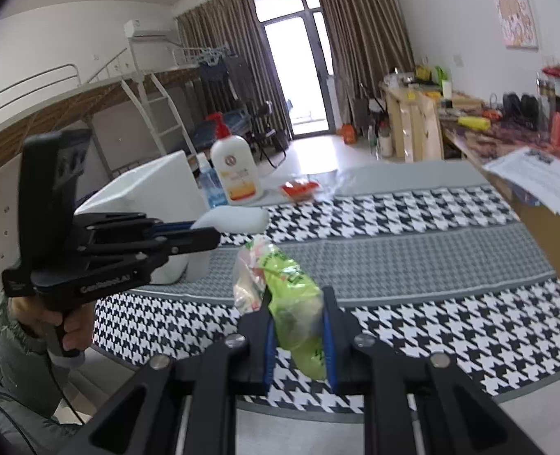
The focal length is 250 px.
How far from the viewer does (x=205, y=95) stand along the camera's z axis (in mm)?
3672

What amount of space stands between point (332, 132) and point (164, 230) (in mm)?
3894

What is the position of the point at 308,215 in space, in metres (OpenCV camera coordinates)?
(0.048, -0.020, 0.430)

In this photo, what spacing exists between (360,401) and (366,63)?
373.0 centimetres

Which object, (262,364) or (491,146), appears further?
(491,146)

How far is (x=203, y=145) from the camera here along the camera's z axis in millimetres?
3079

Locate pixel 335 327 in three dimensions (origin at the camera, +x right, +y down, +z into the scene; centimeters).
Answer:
(2.0, 3.8, 8.9)

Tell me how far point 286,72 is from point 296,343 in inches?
159.37

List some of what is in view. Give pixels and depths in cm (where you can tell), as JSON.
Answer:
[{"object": "small blue bottle", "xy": [210, 186], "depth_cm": 54.5}, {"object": "white bin", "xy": [150, 199], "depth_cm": 32.6}, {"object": "red packet", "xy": [300, 189], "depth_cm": 47.1}, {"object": "cluttered desk", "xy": [544, 142]}, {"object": "white pump bottle", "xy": [236, 171], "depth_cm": 49.3}]

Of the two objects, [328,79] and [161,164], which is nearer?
[161,164]

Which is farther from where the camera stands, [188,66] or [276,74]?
[276,74]

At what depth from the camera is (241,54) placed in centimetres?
311.6

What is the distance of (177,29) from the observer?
3.012 meters

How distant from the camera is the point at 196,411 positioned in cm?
5.0

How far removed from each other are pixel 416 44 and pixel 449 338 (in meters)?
3.394

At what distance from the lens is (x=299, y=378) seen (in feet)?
0.659

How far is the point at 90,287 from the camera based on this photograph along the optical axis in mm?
115

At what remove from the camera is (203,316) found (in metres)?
0.299
